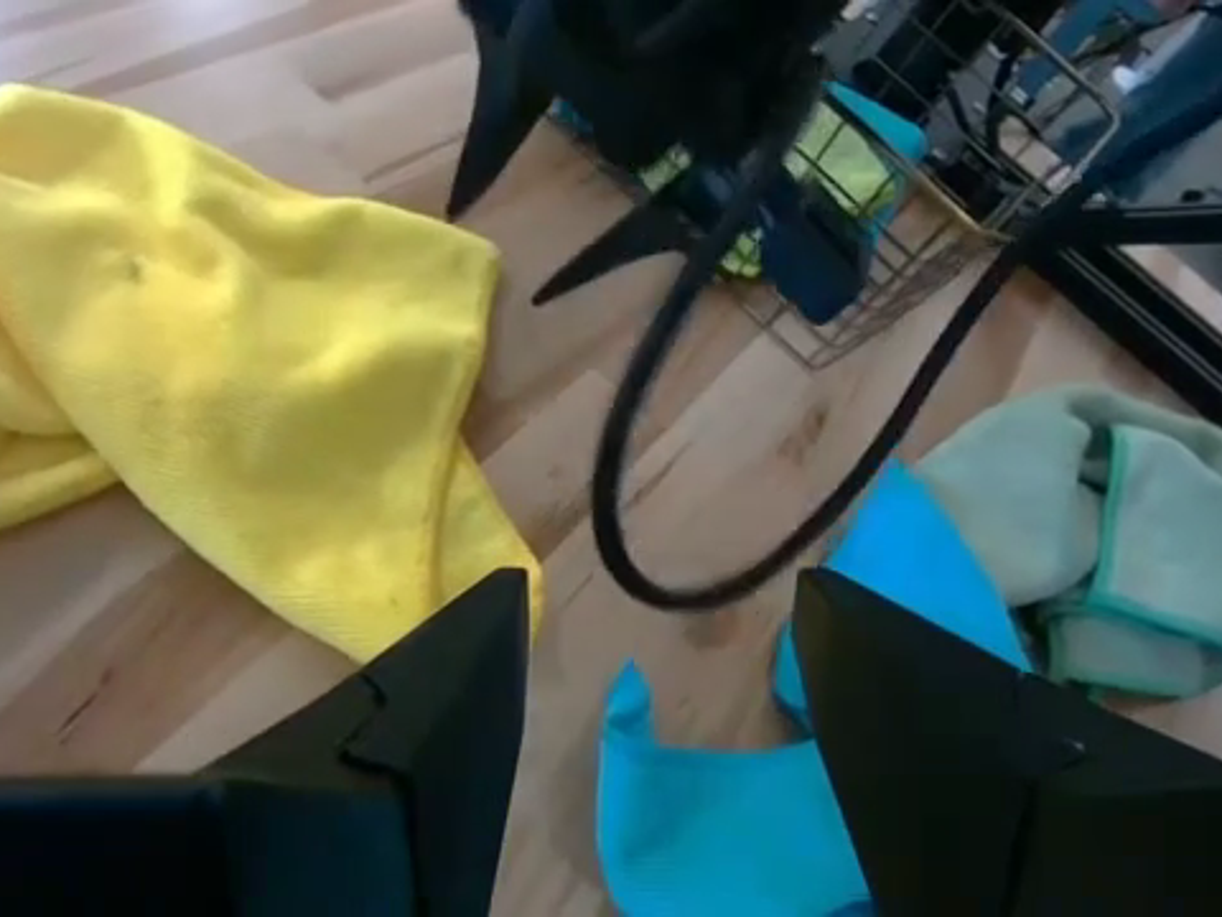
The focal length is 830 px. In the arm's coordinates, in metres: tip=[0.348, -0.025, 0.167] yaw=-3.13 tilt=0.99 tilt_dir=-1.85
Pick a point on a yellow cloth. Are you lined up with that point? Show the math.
Yellow cloth: at (87, 314)
Going straight down, the gripper lands at: (404, 829)
Gap right in the image ≈ -0.123 m
Gap up in the image ≈ 0.135 m
Image right, in the arm's axes = (cos(yaw), sin(yaw)) = (cos(-3.13), sin(-3.13)) = (-1.000, -0.012)
Image up, in the arm's axes = (-sin(yaw), cos(yaw)) = (0.012, -1.000)
Move = gap right × image right + gap up × image up = -0.123 × (-1.000, -0.012) + 0.135 × (0.012, -1.000) = (0.125, -0.134) m
Goal = tip + move = (0.348, -0.025) + (0.125, -0.134) = (0.473, -0.159) m
Distance to move = √(0.125² + (-0.134)²) = 0.183 m
Lined up (within 0.02 m)? 0.183 ≥ 0.02, so no
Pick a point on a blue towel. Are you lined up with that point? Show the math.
Blue towel: at (726, 844)
Going straight down, the gripper lands at: (404, 829)
Gap right in the image ≈ 0.094 m
Gap up in the image ≈ -0.003 m
Image right, in the arm's axes = (cos(yaw), sin(yaw)) = (cos(-3.13), sin(-3.13)) = (-1.000, -0.012)
Image up, in the arm's axes = (-sin(yaw), cos(yaw)) = (0.012, -1.000)
Move = gap right × image right + gap up × image up = 0.094 × (-1.000, -0.012) + (-0.003) × (0.012, -1.000) = (-0.094, 0.002) m
Goal = tip + move = (0.348, -0.025) + (-0.094, 0.002) = (0.254, -0.023) m
Distance to move = √((-0.094)² + 0.002²) = 0.094 m
Lined up (within 0.02 m)? 0.094 ≥ 0.02, so no
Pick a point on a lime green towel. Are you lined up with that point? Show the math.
Lime green towel: at (1121, 510)
Going straight down, the gripper lands at: (404, 829)
Gap right in the image ≈ 0.293 m
Gap up in the image ≈ 0.142 m
Image right, in the arm's axes = (cos(yaw), sin(yaw)) = (cos(-3.13), sin(-3.13)) = (-1.000, -0.012)
Image up, in the arm's axes = (-sin(yaw), cos(yaw)) = (0.012, -1.000)
Move = gap right × image right + gap up × image up = 0.293 × (-1.000, -0.012) + 0.142 × (0.012, -1.000) = (-0.291, -0.146) m
Goal = tip + move = (0.348, -0.025) + (-0.291, -0.146) = (0.057, -0.171) m
Distance to move = √((-0.291)² + (-0.146)²) = 0.326 m
Lined up (within 0.02 m)? 0.326 ≥ 0.02, so no
